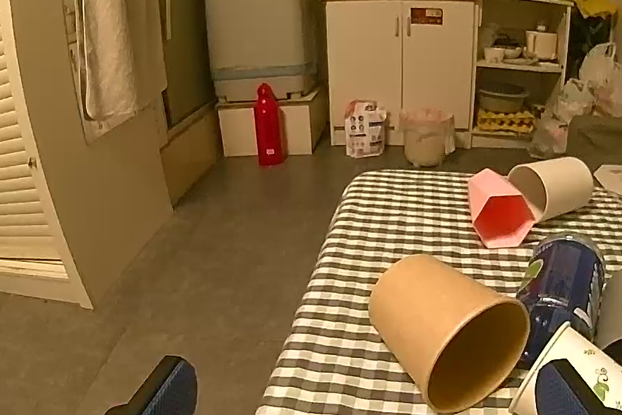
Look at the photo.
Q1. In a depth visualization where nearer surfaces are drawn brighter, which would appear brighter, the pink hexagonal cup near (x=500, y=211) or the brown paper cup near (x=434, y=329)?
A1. the brown paper cup

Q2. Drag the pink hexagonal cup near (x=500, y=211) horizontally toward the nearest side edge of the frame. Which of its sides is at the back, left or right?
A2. left

